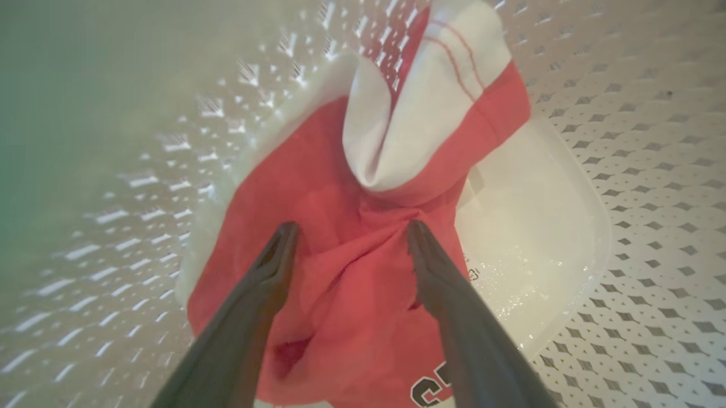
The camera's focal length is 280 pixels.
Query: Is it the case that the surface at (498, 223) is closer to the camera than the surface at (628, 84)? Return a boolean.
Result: false
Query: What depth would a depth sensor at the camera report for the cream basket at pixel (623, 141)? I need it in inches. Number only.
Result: 5.0
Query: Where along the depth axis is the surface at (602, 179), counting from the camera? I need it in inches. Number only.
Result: 5.9
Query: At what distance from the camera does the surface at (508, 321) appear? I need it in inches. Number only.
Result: 7.6
